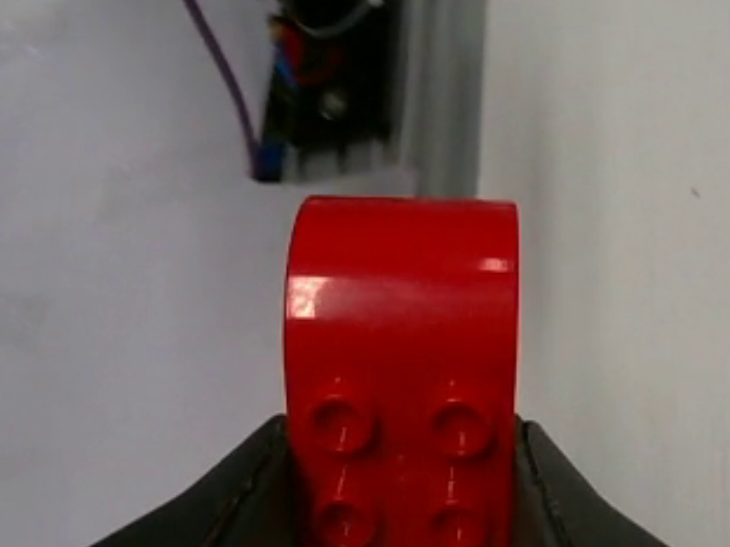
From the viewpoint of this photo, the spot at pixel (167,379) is 0.564 m away.
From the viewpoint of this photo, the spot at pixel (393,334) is 0.125 m away.
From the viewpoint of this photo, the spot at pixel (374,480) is 0.129 m away.
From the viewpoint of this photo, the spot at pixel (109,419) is 0.582 m away.
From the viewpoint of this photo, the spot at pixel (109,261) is 0.643 m away.
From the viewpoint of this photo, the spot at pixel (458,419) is 0.125 m away.
